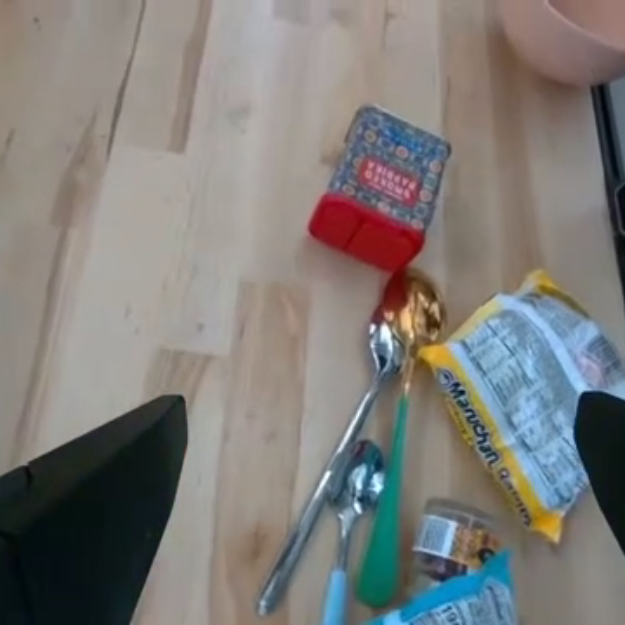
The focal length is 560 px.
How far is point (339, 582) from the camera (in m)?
0.29
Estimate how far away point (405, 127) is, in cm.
34.9
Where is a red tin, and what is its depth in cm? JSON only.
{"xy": [379, 174], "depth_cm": 33.5}
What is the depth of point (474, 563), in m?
0.27
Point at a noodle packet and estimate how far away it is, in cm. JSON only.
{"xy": [535, 408], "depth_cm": 31.2}
